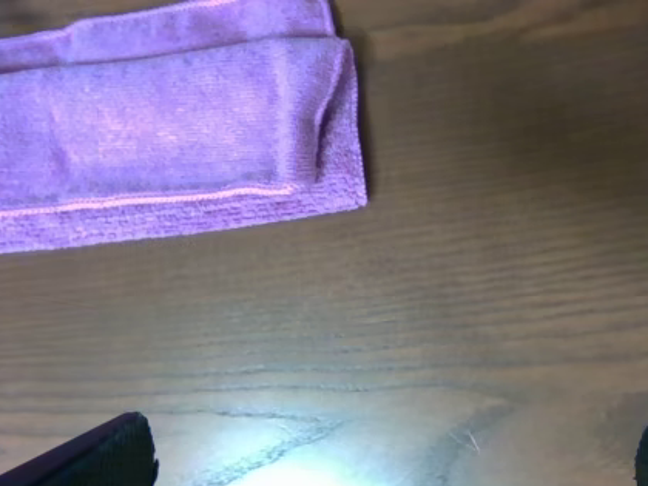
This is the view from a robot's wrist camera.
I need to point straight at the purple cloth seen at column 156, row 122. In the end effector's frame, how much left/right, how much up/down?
11.9 centimeters left and 3.7 centimeters up
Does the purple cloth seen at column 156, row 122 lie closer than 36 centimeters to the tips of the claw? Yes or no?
Yes
